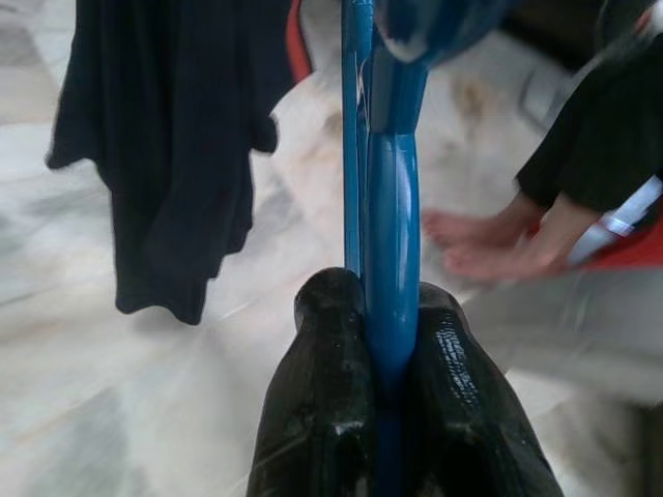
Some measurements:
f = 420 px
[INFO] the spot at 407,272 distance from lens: 7 cm
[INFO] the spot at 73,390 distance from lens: 66 cm
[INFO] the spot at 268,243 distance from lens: 86 cm
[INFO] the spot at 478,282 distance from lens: 97 cm
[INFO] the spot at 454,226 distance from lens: 98 cm
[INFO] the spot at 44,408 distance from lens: 64 cm
